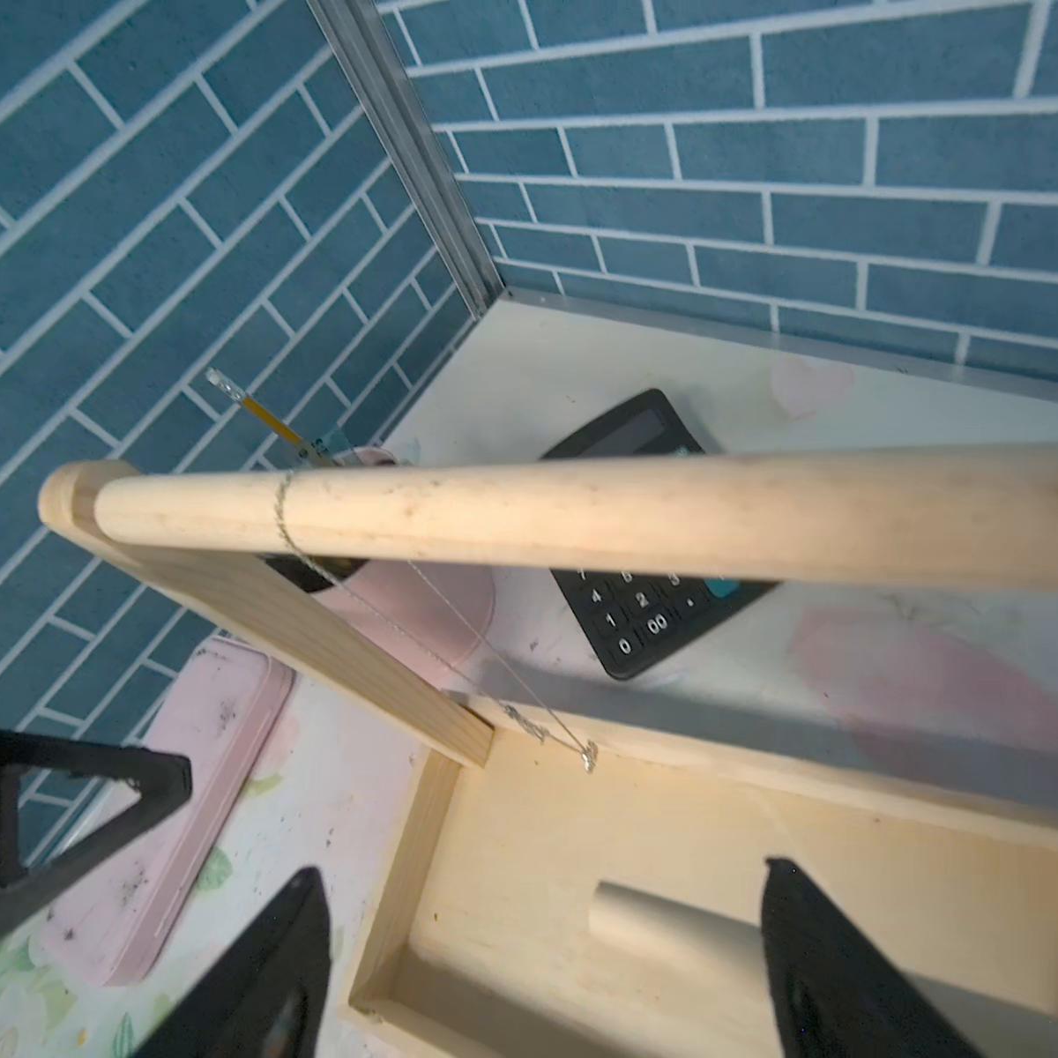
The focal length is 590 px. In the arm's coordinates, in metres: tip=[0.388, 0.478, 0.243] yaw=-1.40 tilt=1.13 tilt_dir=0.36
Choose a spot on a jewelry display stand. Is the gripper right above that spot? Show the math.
Jewelry display stand: at (866, 795)
Spot straight below the gripper: (716, 971)
Gap right in the picture ≈ 0.076 m
Gap up in the picture ≈ 0.057 m
Picture right, in the arm's axes = (cos(yaw), sin(yaw)) = (cos(-1.40), sin(-1.40)) = (0.170, -0.985)
Picture up, in the arm's axes = (-sin(yaw), cos(yaw)) = (0.985, 0.170)
Move = gap right × picture right + gap up × picture up = 0.076 × (0.170, -0.985) + 0.057 × (0.985, 0.170) = (0.069, -0.065) m
New position = tip + move = (0.388, 0.478) + (0.069, -0.065) = (0.457, 0.413) m
Length of the move = √(0.069² + (-0.065)²) = 0.095 m
Lined up (within 0.02 m)? 0.095 ≥ 0.02, so no
